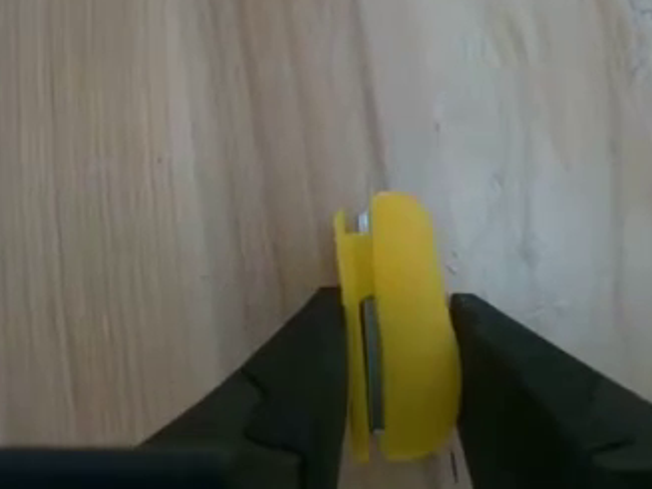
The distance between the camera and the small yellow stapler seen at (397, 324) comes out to 9 centimetres.
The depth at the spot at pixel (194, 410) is 7 centimetres.
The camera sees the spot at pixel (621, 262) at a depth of 11 centimetres.
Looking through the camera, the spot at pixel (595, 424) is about 6 centimetres away.
